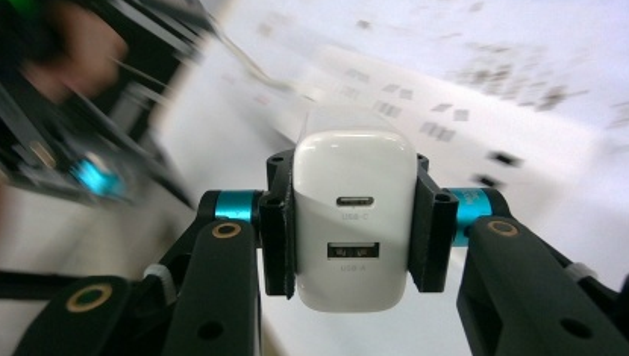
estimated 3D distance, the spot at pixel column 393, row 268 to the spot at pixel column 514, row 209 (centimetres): 9
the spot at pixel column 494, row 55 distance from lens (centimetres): 22
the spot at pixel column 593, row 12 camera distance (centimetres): 19
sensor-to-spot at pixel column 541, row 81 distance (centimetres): 19
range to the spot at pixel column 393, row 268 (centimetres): 10
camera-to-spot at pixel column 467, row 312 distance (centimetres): 7
